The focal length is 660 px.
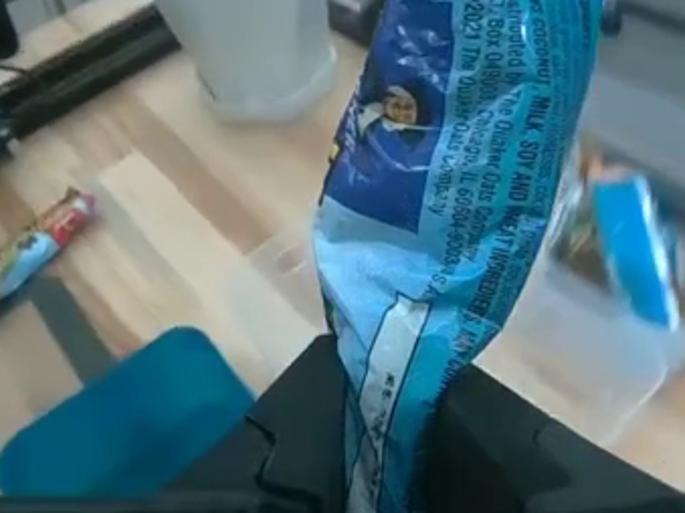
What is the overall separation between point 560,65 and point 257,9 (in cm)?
44.0

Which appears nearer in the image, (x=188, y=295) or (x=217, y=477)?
(x=217, y=477)

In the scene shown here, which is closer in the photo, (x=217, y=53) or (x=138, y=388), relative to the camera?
(x=138, y=388)

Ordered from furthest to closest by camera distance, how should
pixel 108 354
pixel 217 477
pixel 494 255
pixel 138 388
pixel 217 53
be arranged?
pixel 217 53, pixel 108 354, pixel 138 388, pixel 494 255, pixel 217 477

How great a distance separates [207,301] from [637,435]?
279 mm

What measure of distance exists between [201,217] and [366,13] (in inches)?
10.03

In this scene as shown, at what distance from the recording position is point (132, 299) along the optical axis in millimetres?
464

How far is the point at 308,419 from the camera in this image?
7.4 centimetres

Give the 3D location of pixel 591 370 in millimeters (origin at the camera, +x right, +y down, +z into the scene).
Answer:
(145, 67, 390)

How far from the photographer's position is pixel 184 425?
0.397 m

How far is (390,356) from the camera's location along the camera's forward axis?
0.278 ft

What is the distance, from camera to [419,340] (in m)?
0.084

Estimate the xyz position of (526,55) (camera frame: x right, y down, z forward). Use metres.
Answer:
(0.022, -0.024, 0.080)

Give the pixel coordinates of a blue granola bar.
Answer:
[459, 146]

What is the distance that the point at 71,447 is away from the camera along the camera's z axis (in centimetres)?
35.0

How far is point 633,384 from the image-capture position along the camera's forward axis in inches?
14.65

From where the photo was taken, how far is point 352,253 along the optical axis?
0.090m
